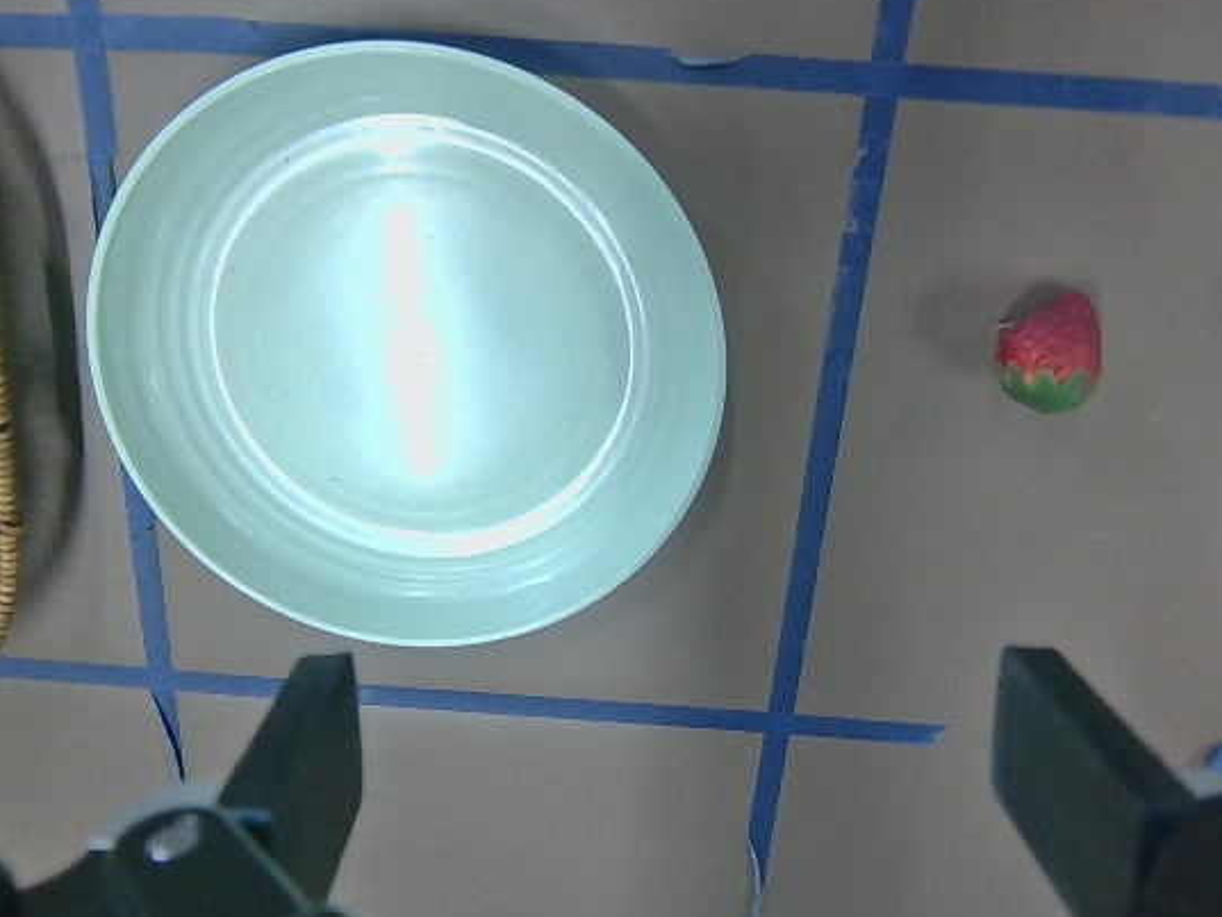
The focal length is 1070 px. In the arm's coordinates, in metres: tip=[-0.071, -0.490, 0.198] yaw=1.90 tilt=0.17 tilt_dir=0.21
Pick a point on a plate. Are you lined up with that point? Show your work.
Plate: at (410, 358)
Spot straight below the gripper: (659, 324)
Gap right in the picture ≈ -0.080 m
Gap up in the picture ≈ -0.013 m
Picture right, in the arm's axes = (cos(yaw), sin(yaw)) = (cos(1.90), sin(1.90)) = (-0.323, 0.946)
Picture up, in the arm's axes = (-sin(yaw), cos(yaw)) = (-0.946, -0.323)
Move = gap right × picture right + gap up × picture up = -0.080 × (-0.323, 0.946) + (-0.013) × (-0.946, -0.323) = (0.038, -0.071) m
New position = tip + move = (-0.071, -0.490) + (0.038, -0.071) = (-0.033, -0.561) m
Length of the move = √(0.038² + (-0.071)²) = 0.081 m
Lined up (within 0.02 m)? 0.081 ≥ 0.02, so no
